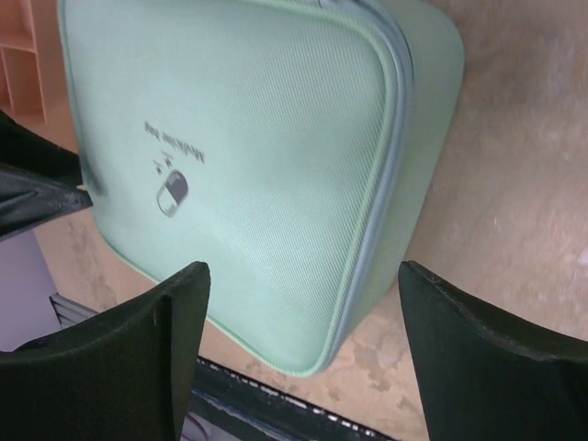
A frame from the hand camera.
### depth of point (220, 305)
Around 27.8 cm.

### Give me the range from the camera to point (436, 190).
Around 25.6 cm.

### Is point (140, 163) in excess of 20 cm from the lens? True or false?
True.

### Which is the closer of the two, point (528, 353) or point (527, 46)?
Point (528, 353).

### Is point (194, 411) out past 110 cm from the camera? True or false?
False.

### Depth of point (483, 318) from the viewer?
Around 8.9 cm.

